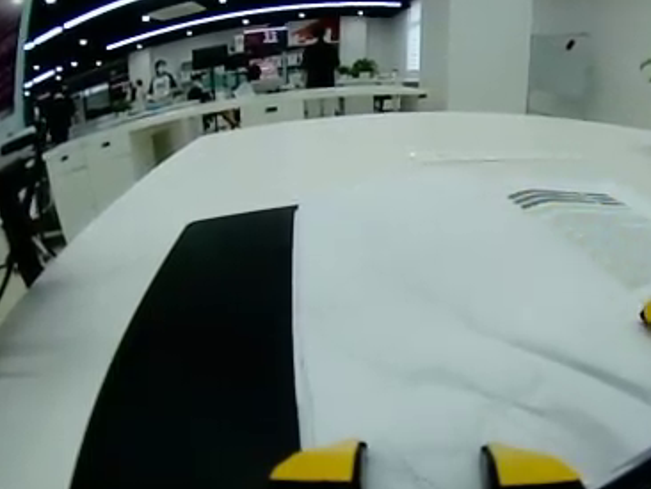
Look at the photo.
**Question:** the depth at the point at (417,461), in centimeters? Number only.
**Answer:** 10.7

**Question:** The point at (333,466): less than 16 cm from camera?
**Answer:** Yep.

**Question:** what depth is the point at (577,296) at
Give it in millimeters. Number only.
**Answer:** 167

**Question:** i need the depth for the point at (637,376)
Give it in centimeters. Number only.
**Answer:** 10.9

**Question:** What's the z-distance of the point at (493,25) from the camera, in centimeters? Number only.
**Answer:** 230.9

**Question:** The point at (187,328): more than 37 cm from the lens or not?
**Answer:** Nope.

